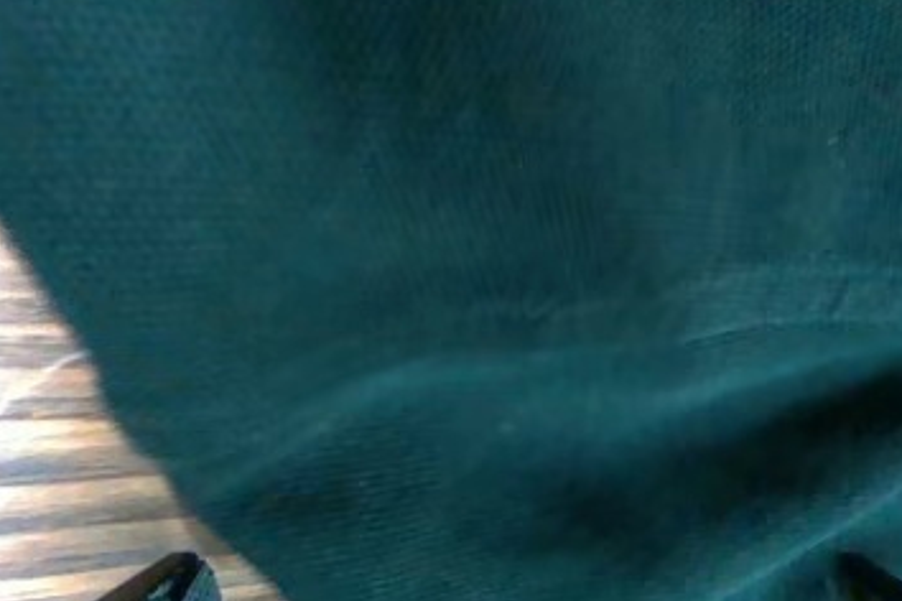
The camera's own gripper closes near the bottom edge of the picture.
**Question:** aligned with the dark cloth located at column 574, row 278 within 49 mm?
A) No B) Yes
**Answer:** B)

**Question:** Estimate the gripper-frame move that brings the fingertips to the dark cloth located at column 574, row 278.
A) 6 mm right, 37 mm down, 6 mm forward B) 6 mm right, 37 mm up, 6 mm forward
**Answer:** B)

